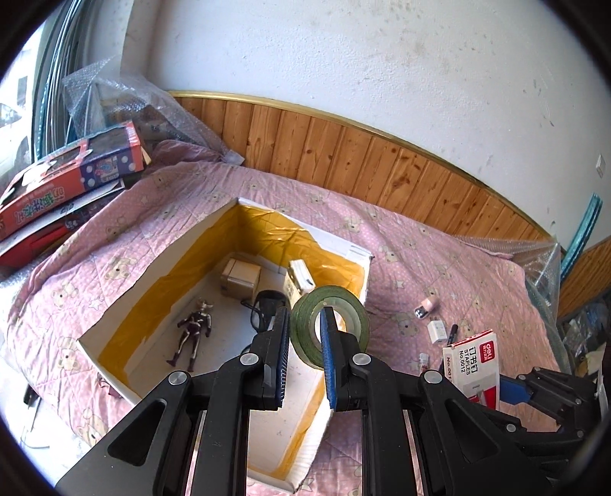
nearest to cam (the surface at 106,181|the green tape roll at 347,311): green tape roll at 347,311
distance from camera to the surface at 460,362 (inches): 4.4
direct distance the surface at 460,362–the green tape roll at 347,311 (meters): 0.083
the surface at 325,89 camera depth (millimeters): 545
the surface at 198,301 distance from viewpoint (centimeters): 32.5
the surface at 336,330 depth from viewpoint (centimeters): 9.8
